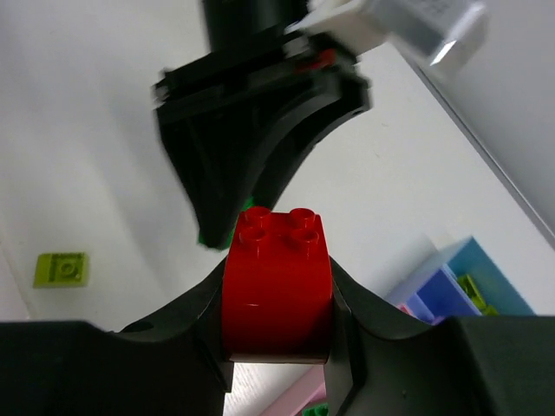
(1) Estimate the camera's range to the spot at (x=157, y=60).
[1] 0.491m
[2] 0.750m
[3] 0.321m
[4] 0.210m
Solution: [1] 0.491m
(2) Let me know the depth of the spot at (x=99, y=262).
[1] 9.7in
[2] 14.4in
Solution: [2] 14.4in
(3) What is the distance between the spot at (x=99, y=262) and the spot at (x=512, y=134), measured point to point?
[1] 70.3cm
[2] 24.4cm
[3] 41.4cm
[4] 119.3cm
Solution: [1] 70.3cm
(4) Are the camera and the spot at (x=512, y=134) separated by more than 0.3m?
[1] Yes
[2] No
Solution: [1] Yes
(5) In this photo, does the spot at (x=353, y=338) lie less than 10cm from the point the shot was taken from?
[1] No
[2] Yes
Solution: [2] Yes
